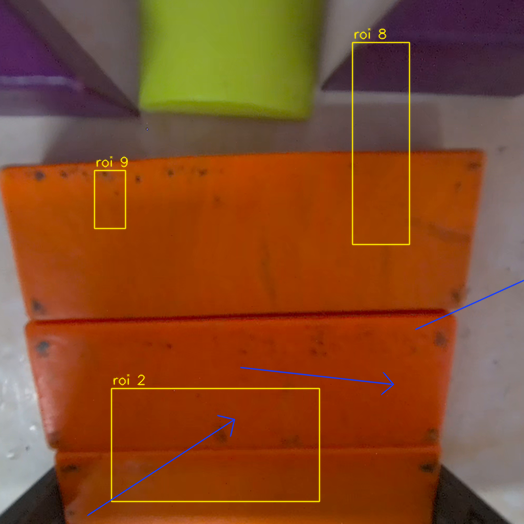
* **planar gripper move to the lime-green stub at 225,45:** Left 0 cm, up 9 cm
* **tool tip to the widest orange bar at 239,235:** 7 cm
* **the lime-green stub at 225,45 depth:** 6 cm
